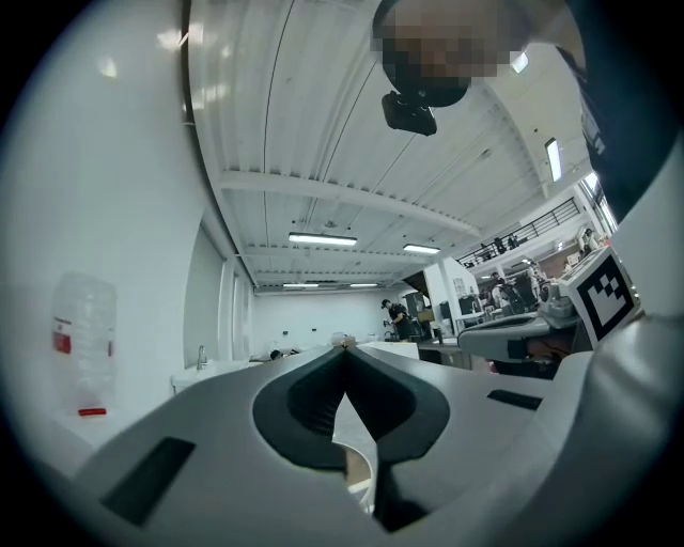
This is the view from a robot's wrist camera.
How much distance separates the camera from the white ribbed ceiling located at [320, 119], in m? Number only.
1.19
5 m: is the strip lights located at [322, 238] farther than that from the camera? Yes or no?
No.
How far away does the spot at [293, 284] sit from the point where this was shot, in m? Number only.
4.87
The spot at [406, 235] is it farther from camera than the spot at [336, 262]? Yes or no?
No.
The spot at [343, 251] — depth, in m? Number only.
3.93
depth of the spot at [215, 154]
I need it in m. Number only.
1.22
